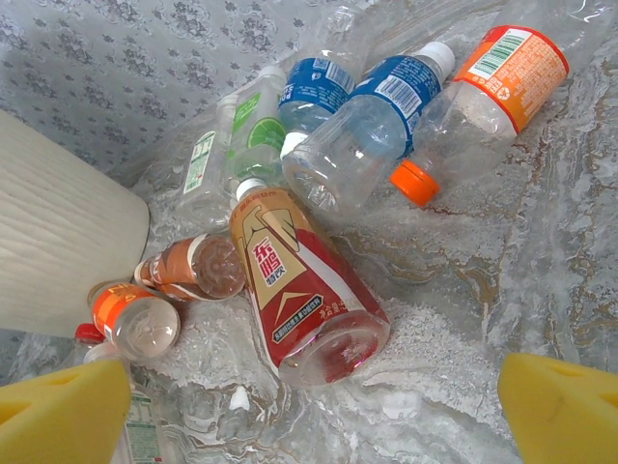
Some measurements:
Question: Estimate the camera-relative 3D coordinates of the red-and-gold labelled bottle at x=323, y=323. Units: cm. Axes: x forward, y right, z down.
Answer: 19.8, 0.7, 4.8

